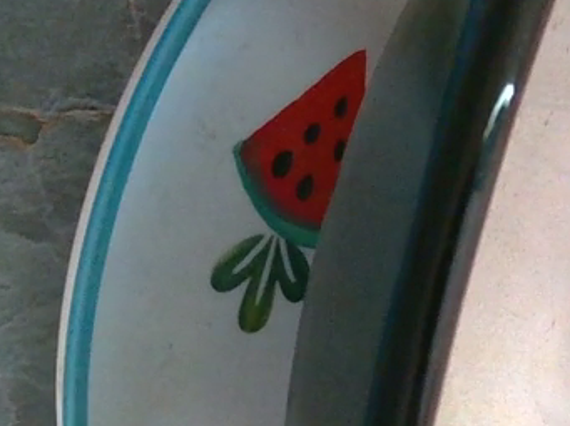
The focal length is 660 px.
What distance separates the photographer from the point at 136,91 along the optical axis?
0.096 m

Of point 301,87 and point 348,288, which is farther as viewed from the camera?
point 301,87

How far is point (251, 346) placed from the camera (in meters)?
0.122

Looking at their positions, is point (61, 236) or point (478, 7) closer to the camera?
point (478, 7)

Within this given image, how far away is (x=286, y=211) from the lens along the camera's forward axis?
11.9 cm

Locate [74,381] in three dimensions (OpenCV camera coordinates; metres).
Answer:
(-0.031, 0.025, 0.098)

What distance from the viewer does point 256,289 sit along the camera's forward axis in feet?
0.391

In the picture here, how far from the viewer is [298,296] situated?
126 mm

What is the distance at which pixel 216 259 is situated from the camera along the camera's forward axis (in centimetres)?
11.3

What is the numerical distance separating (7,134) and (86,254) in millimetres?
20

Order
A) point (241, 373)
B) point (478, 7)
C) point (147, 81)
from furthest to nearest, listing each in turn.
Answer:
point (241, 373), point (147, 81), point (478, 7)

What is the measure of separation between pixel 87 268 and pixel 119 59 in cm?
3.2

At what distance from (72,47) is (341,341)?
63 mm

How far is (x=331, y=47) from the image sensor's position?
11.7cm

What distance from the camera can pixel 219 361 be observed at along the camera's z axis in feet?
0.387

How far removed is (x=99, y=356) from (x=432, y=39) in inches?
2.73

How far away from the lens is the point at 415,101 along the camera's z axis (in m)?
0.062

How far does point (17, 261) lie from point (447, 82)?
72 millimetres

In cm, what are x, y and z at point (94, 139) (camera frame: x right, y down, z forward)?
(-2.8, -1.1, 10.4)

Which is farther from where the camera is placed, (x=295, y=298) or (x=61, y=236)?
(x=295, y=298)

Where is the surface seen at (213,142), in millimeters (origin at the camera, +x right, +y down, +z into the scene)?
(-11, -11, 107)

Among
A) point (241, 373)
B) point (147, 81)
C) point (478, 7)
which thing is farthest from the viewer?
point (241, 373)
